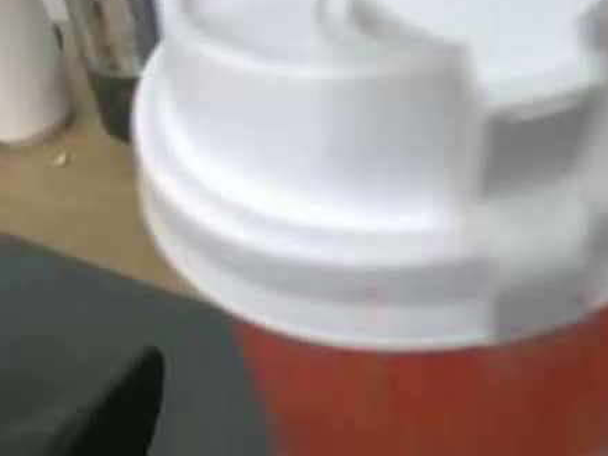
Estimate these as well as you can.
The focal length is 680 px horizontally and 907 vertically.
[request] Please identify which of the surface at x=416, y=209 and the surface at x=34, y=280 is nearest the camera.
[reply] the surface at x=416, y=209
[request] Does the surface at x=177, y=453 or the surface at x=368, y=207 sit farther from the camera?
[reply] the surface at x=177, y=453
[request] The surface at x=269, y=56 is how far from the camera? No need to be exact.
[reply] 3 inches
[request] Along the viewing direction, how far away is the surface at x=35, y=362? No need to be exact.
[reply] 15 inches
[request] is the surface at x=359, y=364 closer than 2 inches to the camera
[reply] no
